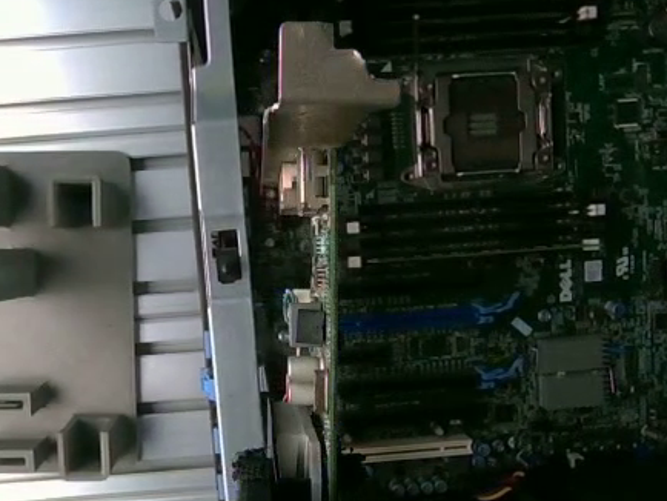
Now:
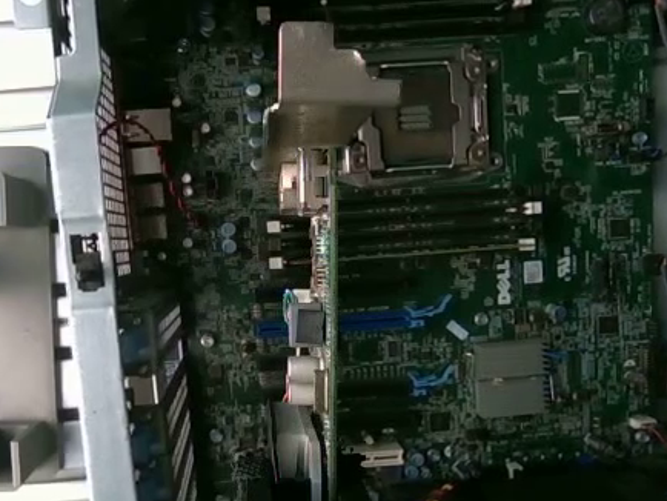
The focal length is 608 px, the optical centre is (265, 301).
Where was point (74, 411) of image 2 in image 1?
[153, 404]
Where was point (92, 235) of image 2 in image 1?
[231, 232]
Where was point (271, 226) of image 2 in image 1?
[351, 227]
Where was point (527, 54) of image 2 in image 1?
[589, 65]
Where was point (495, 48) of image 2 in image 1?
[559, 59]
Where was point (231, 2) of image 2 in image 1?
[311, 15]
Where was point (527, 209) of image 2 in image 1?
[591, 211]
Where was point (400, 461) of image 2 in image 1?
[469, 451]
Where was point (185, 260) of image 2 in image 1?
[264, 259]
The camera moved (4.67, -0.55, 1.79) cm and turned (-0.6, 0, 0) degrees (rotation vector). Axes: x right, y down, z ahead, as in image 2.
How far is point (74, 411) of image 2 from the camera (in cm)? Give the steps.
Same point in image 1: (153, 404)
Lens distortion: small
With the camera's turn undone = (153, 404) rotated by (0.6, 0, 0) degrees = (153, 397)
Parallax in x = 153 - 74 = 79 px
Pixels from centre = 153 - 265 = -112 px
Depth = (focal length × move right - pixels from centre × move ahead) / parallax = (608 × 4.67 - (-112) × 1.79) / 79 = (2839.36 - (-200.48)) / 79 = 3039.84 / 79 = 38.5 cm
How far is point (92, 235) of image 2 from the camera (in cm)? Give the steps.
Same point in image 1: (231, 232)
Lens distortion: small
With the camera's turn undone = (231, 232) rotated by (0.6, 0, 0) degrees = (231, 226)
Parallax in x = 231 - 92 = 139 px
Pixels from centre = 231 - 265 = -34 px
Depth = (focal length × move right - pixels from centre × move ahead) / parallax = (608 × 4.67 - (-34) × 1.79) / 139 = (2839.36 - (-60.86)) / 139 = 2900.22 / 139 = 20.9 cm
